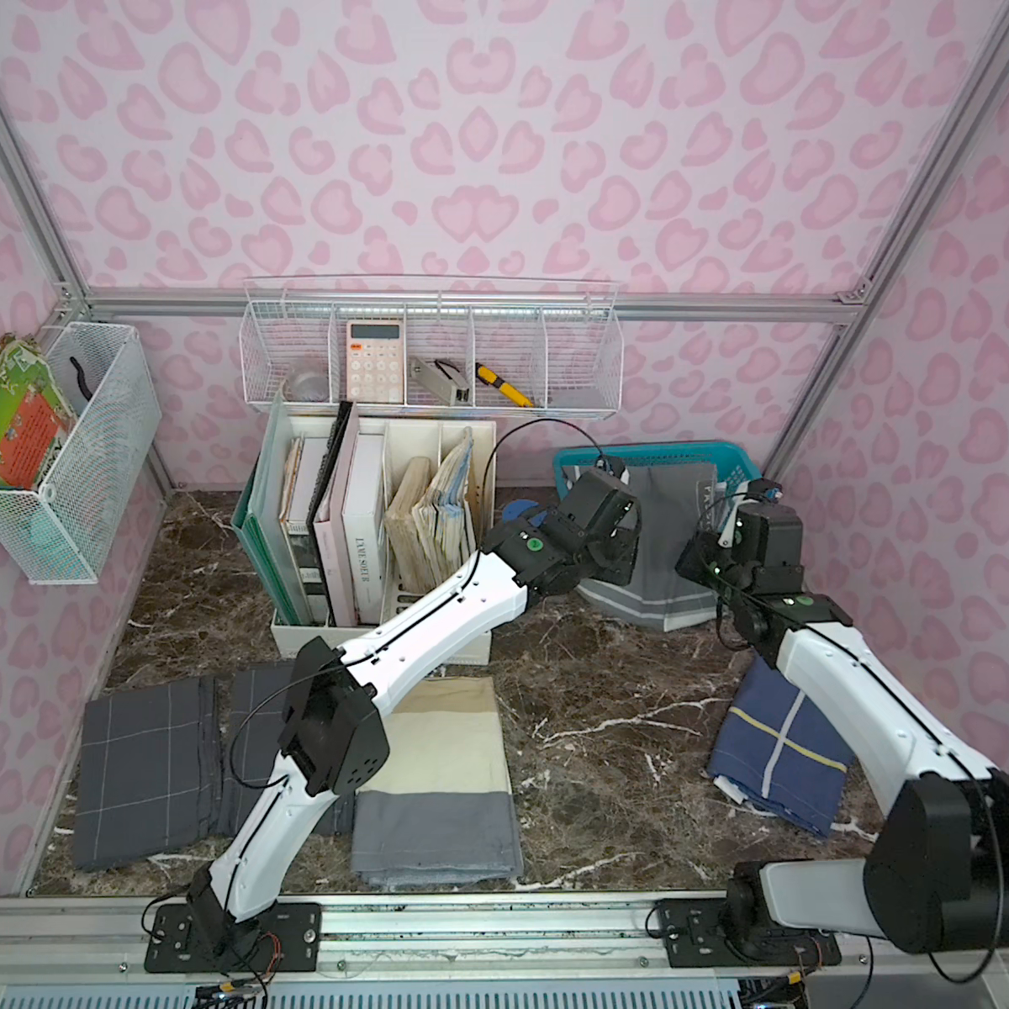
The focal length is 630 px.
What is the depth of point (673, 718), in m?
0.93
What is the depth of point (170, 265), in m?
0.94
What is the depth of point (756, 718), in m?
0.91
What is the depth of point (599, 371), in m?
1.08
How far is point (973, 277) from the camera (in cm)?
80.6
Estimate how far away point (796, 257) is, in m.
0.94
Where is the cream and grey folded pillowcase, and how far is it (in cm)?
(441, 812), 83.0 cm
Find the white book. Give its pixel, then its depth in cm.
(363, 513), 83.3 cm
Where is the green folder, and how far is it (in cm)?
(256, 525), 77.1 cm
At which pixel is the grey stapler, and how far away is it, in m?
(439, 374), 1.009 m
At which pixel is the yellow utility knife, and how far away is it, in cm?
(509, 390), 99.6 cm
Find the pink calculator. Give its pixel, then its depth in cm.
(376, 371), 96.6 cm
